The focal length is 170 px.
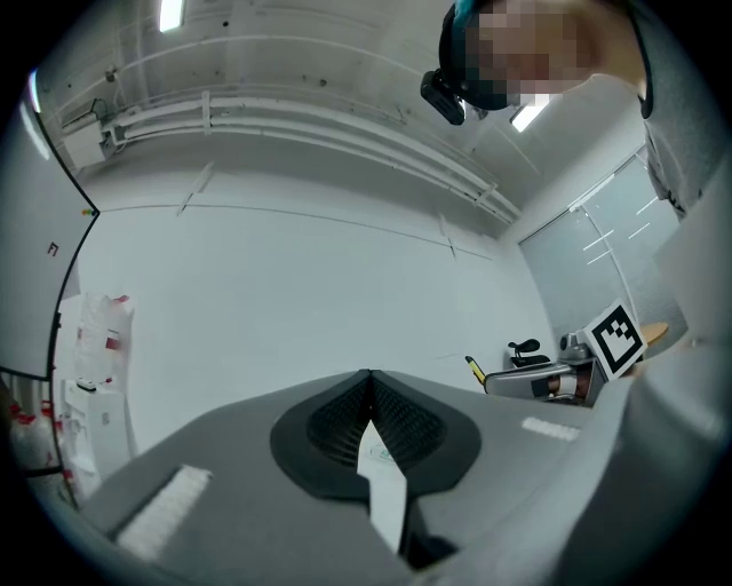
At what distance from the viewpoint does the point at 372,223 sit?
1.38m

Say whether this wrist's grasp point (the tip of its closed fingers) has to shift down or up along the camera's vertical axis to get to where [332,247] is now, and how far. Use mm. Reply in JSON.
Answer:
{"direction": "up", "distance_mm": 349}

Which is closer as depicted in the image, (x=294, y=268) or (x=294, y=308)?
(x=294, y=308)

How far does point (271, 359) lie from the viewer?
0.76 meters

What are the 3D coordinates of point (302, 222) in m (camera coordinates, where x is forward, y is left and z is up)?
(1.135, 0.457, 0.487)

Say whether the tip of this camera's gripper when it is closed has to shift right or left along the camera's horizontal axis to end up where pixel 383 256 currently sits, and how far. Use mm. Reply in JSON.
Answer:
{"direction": "right", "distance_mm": 117}

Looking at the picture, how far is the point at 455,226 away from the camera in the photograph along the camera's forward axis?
192.6cm

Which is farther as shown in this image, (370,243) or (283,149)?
(283,149)

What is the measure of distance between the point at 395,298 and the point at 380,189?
3.955 feet

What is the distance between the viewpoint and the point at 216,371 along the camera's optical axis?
63.1 centimetres

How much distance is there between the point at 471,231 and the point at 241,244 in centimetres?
251.9

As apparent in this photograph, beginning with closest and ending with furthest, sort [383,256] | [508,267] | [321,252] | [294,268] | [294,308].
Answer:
[294,308] → [294,268] → [321,252] → [383,256] → [508,267]

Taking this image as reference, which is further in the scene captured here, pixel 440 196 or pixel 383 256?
pixel 440 196

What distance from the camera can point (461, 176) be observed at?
4.920 ft

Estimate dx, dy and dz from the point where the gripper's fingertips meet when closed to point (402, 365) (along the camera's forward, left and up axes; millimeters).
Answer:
(887, -206, -404)

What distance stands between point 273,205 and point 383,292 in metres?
1.02

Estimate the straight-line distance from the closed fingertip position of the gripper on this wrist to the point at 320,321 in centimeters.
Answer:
87.0

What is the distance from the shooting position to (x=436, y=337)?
1171 millimetres

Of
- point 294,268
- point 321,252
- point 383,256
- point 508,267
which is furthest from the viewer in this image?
point 508,267

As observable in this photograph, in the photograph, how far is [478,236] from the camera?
2092mm

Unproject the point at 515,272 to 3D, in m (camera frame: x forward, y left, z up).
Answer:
(2.001, -2.101, 0.258)

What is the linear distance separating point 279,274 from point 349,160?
63.71 inches

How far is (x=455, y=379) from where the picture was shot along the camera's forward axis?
1.09 meters

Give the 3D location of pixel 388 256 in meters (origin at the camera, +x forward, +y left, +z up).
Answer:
(1.293, -0.162, 0.262)

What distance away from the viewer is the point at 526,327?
176.6 cm

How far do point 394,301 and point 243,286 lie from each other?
0.93 m

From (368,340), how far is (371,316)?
0.15 meters
